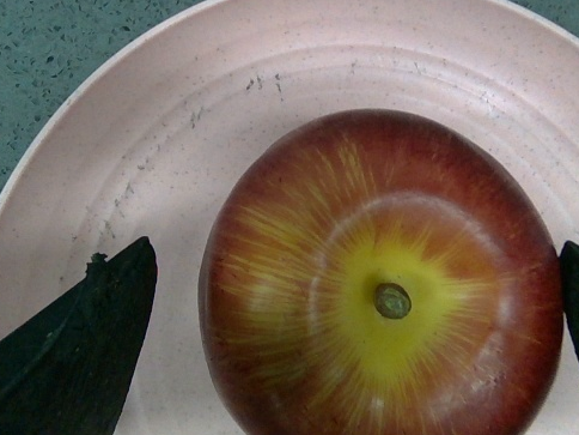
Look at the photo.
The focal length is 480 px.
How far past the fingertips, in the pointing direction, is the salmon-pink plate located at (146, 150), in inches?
2.2 inches

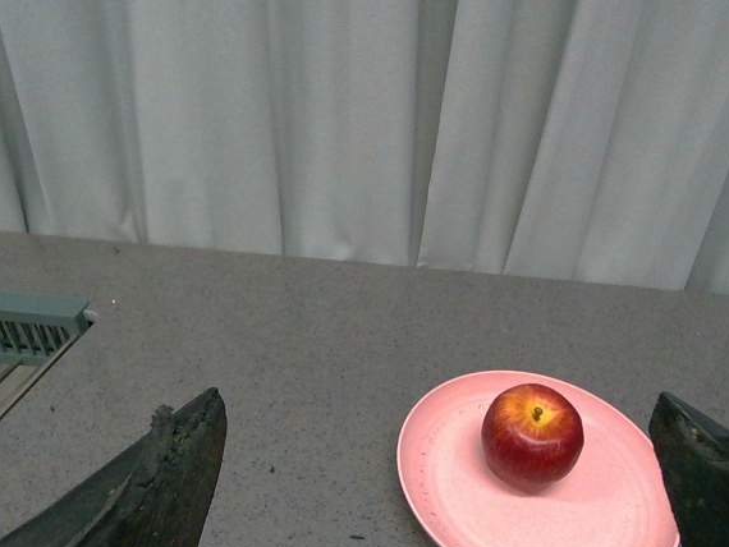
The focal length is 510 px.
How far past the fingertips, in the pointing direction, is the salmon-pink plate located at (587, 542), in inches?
6.6 inches

